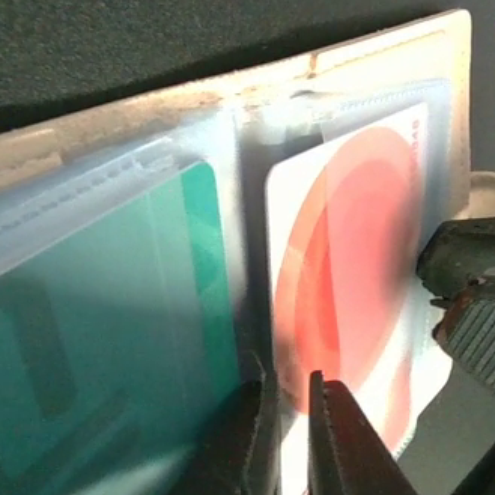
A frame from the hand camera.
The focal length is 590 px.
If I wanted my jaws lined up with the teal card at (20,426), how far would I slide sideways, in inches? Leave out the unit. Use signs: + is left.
+1.3

